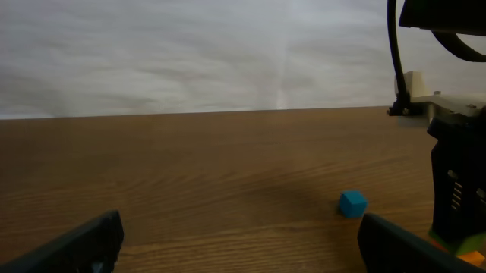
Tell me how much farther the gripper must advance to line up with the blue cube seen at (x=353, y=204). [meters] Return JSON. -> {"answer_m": 0.196}
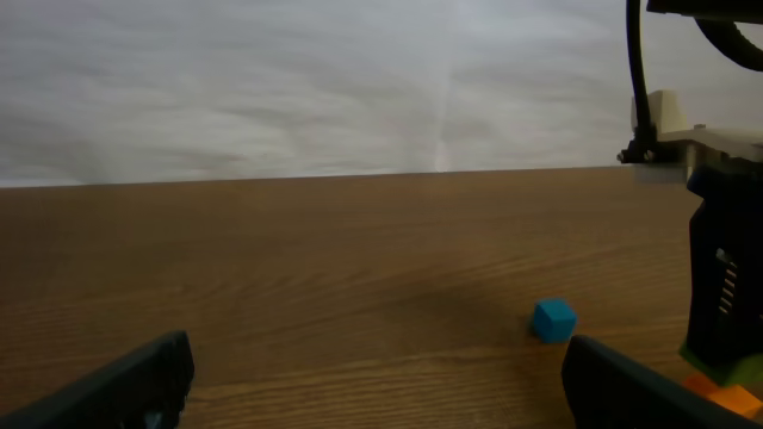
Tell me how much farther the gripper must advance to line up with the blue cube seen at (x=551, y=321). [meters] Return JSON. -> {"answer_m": 0.197}
